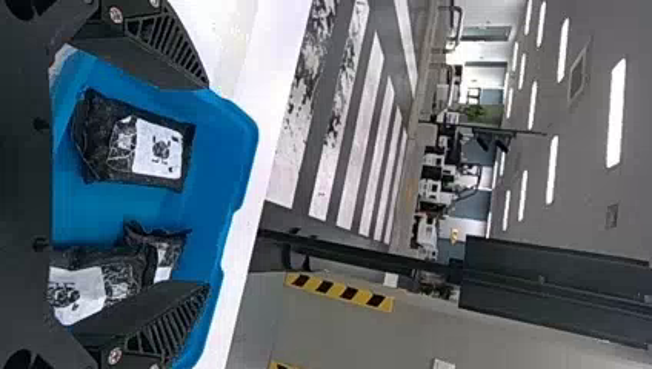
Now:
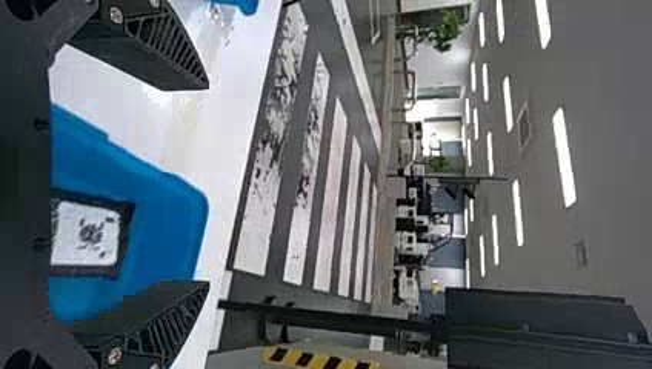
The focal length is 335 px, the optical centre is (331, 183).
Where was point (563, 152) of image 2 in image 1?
[616, 109]
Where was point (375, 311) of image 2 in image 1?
[393, 252]
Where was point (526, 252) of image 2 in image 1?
[554, 211]
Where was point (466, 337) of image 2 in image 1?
[481, 281]
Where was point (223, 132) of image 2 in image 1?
[269, 64]
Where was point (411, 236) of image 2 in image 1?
[436, 184]
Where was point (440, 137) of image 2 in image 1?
[480, 84]
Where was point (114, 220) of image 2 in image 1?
[178, 140]
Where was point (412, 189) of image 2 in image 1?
[443, 138]
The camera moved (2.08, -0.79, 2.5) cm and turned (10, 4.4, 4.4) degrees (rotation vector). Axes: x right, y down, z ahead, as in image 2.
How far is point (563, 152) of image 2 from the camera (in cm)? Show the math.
Match in image 1: (616, 109)
Lens distortion: small
Corrected for the turn = (616, 109) rotated by (-10, -4.4, -4.4) degrees = (564, 152)
Shift in x = 564 - 563 = 1 px, too small to triangulate
Depth ≈ 413.7 cm
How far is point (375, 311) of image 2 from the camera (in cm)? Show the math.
Match in image 1: (393, 252)
Lens distortion: small
Corrected for the turn = (393, 252) rotated by (-10, -4.4, -4.4) degrees = (377, 310)
Shift in x = 377 - 375 = 2 px, too small to triangulate
Depth ≈ 640.1 cm
